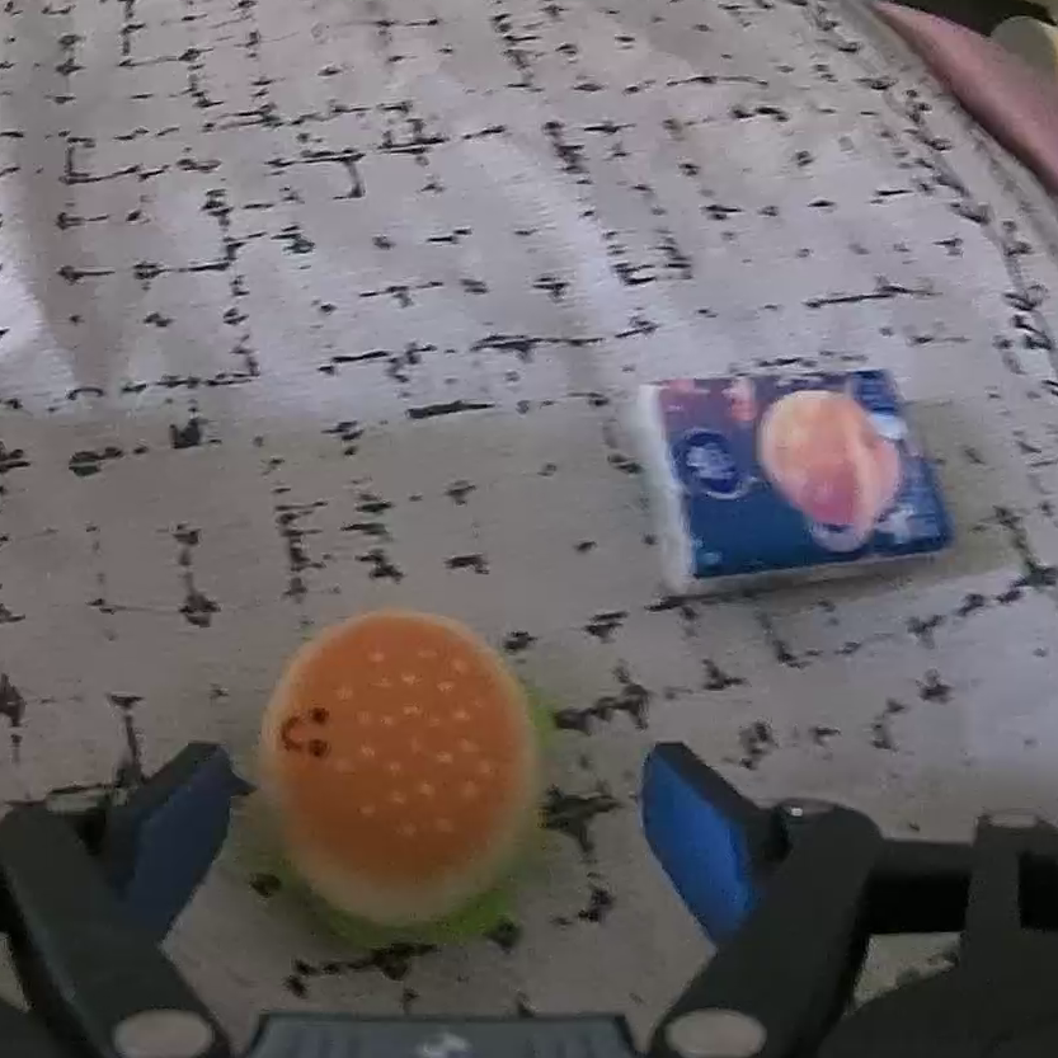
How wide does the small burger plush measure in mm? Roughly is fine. Looks like 50 mm.
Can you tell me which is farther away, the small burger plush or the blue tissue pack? I think the blue tissue pack.
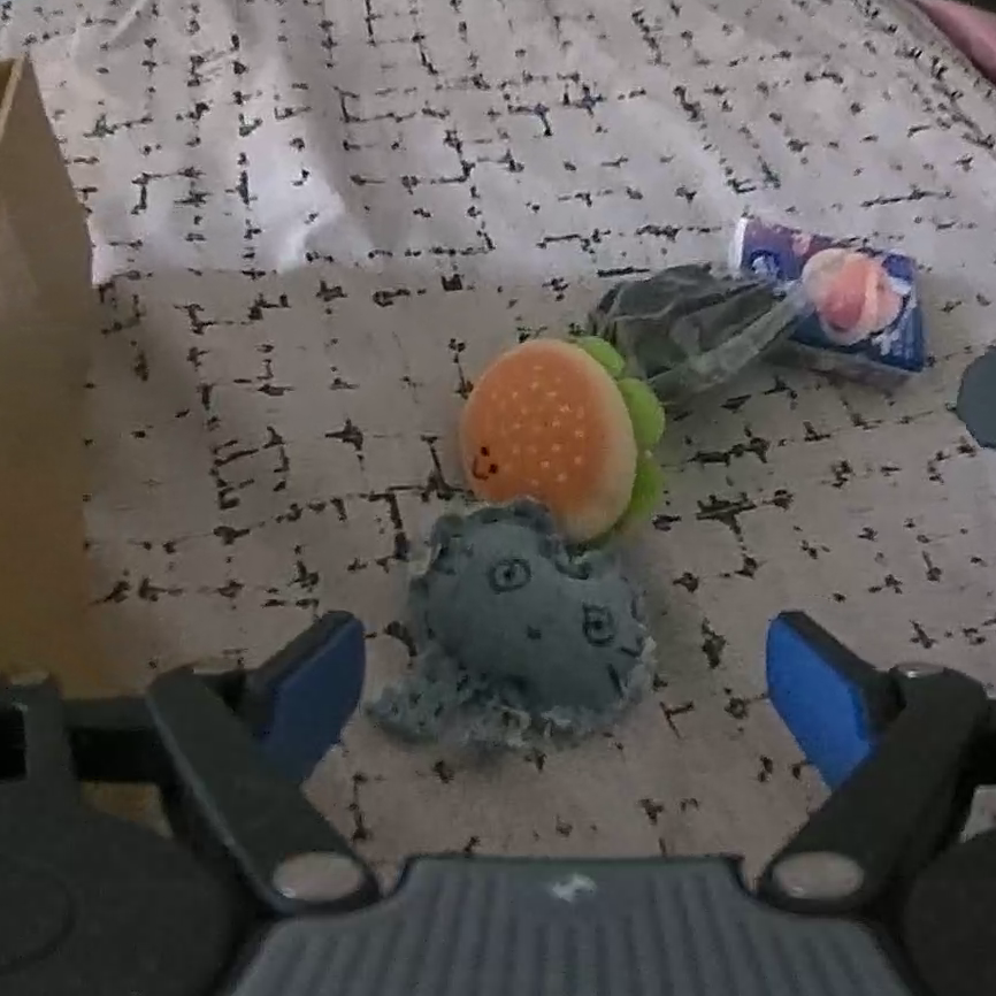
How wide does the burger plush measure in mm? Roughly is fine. Looks like 55 mm.
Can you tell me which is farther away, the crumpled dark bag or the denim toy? I think the crumpled dark bag.
